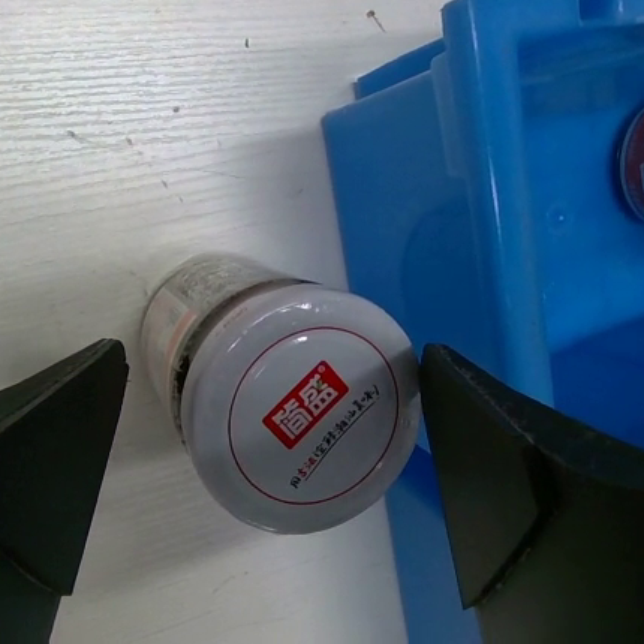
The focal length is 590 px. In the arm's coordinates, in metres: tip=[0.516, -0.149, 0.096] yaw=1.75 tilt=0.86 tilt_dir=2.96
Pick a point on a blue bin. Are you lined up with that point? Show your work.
Blue bin: pixel (488, 231)
Where the gripper would land if lowered straight down: (268, 356)
Gap right in the image ≈ 0.042 m
Gap up in the image ≈ 0.031 m
Image right, in the arm's axes = (cos(yaw), sin(yaw)) = (cos(1.75), sin(1.75)) = (-0.178, 0.984)
Image up, in the arm's axes = (-sin(yaw), cos(yaw)) = (-0.984, -0.178)
Move = gap right · image right + gap up · image up = 0.042 · (-0.178, 0.984) + 0.031 · (-0.984, -0.178) = (-0.038, 0.036) m
New position = tip + move = (0.516, -0.149) + (-0.038, 0.036) = (0.478, -0.113) m
Distance to move = √((-0.038)² + 0.036²) = 0.052 m
Lined up (within 0.02 m)? 0.052 ≥ 0.02, so no
